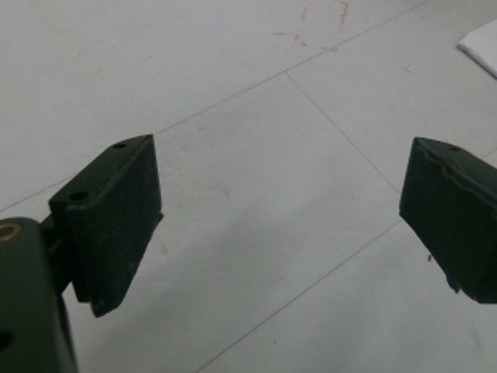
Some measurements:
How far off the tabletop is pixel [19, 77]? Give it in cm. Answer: 0.0 centimeters
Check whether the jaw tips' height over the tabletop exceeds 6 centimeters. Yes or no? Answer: no
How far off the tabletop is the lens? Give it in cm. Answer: 13.0 centimeters
